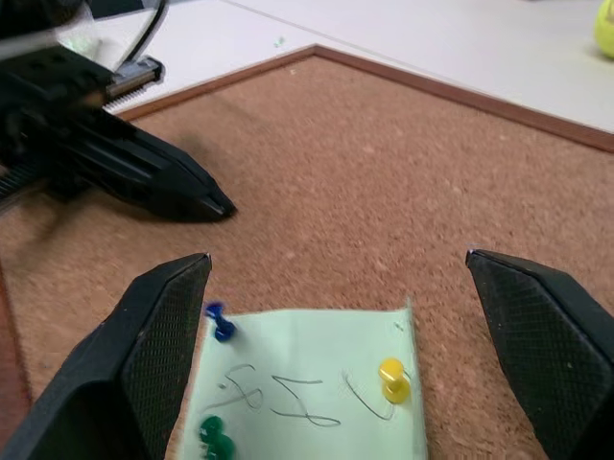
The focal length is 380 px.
Point (57, 270) has a depth from the camera of 6.1 inches.
From the viewpoint of this photo, point (583, 146) is 7.7 inches away.
Point (210, 352) is at a depth of 4.8 inches.
The distance separating point (210, 352) and point (389, 203) is roughly 3.9 inches.
The distance between the lens and point (234, 147) is 8.6 inches.
Along the camera's viewing axis, point (436, 270) is 5.5 inches out.
The camera's distance to point (389, 203) comes out to 6.8 inches.
